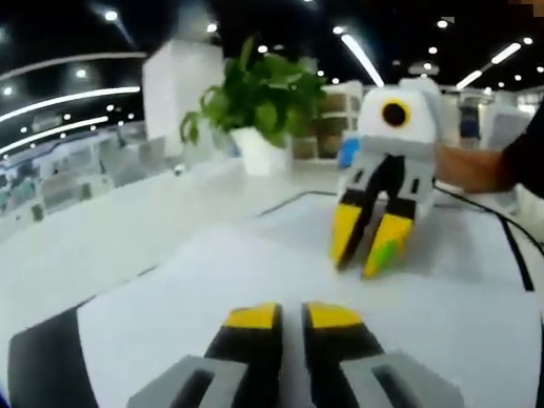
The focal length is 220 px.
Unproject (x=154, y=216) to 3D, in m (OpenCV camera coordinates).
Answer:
(-0.215, 0.023, 0.368)

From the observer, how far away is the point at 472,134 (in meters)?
3.42

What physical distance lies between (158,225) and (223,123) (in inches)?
11.61

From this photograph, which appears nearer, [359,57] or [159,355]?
[159,355]

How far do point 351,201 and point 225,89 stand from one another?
0.43 metres

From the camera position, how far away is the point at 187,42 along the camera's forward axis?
101.48 inches

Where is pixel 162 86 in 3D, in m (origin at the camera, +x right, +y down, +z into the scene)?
(-1.665, -1.718, 2.717)

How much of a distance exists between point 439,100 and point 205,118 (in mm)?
478

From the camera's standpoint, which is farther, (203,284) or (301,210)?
(301,210)

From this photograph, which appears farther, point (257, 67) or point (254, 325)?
point (257, 67)

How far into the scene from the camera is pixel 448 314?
0.09m

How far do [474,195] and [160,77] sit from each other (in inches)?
144.69

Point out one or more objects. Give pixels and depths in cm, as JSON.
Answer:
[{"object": "potted plant", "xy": [259, 109], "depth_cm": 45.4}, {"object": "plain white page", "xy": [259, 289], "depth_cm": 15.8}, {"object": "white table", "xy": [101, 235], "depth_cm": 30.4}]

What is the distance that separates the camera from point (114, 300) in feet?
0.49

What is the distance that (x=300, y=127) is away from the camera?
473 millimetres

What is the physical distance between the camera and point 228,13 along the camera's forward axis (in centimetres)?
236.3

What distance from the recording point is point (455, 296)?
10.4 cm

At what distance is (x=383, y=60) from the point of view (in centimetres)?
357.4
